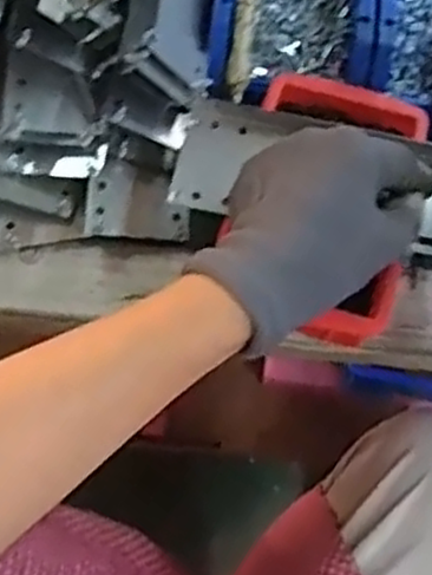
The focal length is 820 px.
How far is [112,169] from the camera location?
0.52m

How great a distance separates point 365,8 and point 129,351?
262 mm

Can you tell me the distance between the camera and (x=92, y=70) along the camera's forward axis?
1.571ft

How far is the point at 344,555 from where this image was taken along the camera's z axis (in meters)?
0.61

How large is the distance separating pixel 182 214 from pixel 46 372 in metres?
0.18

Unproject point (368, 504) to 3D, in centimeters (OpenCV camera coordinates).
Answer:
(11.1, 15.2, 63.1)

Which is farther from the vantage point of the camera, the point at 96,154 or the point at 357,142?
the point at 96,154

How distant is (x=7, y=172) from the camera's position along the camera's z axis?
0.50 m

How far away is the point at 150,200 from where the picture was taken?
51.6 cm

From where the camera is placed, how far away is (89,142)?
49.0 centimetres

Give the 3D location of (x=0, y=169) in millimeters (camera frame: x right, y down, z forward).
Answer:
(-129, -72, 499)

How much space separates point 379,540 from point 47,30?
16.18 inches

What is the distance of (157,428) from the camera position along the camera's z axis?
823 millimetres

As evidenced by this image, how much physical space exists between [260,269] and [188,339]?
4.5cm

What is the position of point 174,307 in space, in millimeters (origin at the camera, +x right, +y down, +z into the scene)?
(-18, 7, 369)

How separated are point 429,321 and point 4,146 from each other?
0.27 m

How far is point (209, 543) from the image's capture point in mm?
1176

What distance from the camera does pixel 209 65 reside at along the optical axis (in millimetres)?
490

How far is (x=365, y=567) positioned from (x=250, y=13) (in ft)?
1.25
